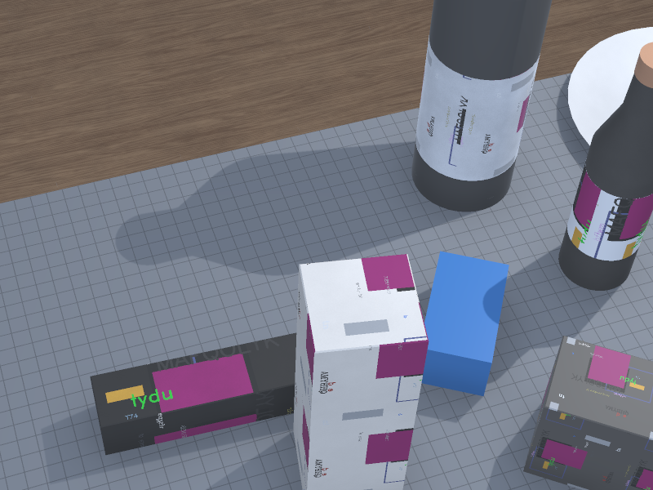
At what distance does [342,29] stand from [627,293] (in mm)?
1531

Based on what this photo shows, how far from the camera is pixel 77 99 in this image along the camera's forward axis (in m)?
2.332

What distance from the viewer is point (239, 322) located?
3.294ft

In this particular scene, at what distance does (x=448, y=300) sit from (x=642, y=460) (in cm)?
19.1

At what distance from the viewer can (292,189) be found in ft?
3.589

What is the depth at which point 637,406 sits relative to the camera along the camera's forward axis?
861 millimetres

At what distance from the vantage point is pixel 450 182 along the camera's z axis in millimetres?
1061

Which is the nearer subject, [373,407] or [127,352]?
[373,407]

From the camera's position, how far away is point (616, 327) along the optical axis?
1.014 metres

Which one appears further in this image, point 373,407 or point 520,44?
point 520,44

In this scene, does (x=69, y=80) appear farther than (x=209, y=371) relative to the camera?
Yes

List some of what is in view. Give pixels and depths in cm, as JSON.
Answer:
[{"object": "box", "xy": [196, 394], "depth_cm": 91.3}]

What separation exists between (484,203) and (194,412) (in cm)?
32.6

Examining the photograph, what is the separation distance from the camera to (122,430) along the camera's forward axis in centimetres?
90.5

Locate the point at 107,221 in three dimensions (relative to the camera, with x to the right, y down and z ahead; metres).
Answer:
(-0.185, -0.020, 1.064)

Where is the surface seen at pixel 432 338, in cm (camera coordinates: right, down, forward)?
(7.9, 7.0, 94.5)

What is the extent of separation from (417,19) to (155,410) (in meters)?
1.728

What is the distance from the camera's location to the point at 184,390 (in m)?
0.914
